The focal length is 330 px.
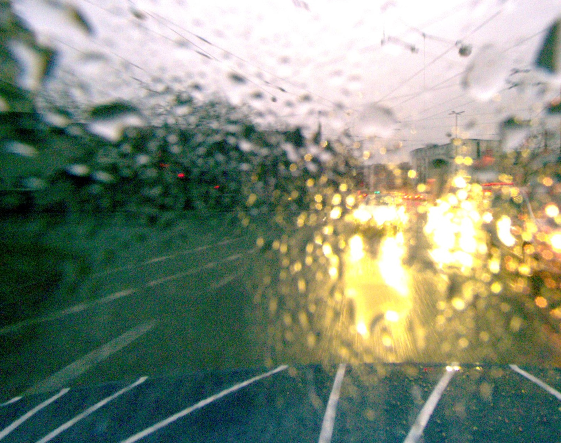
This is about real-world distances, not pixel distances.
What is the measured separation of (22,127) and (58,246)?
24984mm

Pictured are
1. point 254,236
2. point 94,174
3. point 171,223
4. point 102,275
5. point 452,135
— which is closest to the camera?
point 102,275

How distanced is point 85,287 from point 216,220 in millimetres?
12235

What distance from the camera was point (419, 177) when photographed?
56.5 metres

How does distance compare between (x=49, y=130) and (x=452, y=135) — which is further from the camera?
(x=49, y=130)

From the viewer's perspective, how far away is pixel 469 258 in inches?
298

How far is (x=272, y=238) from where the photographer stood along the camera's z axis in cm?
1166

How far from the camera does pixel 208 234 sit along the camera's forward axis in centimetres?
1319

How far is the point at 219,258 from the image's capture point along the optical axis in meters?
8.83

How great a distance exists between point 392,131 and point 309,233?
11.0m

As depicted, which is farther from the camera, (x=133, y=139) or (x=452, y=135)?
(x=133, y=139)

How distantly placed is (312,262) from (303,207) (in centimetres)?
2611

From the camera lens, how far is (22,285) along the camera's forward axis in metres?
6.74

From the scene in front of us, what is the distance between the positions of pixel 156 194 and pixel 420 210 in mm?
44255

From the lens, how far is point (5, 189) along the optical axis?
31450mm

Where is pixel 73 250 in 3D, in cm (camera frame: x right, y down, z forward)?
(-570, 78, 1102)

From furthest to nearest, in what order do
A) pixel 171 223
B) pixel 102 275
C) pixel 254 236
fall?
pixel 171 223 > pixel 254 236 > pixel 102 275

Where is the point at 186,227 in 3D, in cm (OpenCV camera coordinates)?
(-387, 18, 1587)

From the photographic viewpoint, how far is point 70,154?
3264 centimetres

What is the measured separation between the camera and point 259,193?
4259cm

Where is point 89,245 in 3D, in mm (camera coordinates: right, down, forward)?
(-5680, 676, 11776)

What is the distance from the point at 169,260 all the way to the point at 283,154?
2381 cm

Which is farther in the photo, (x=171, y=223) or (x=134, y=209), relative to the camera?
(x=134, y=209)
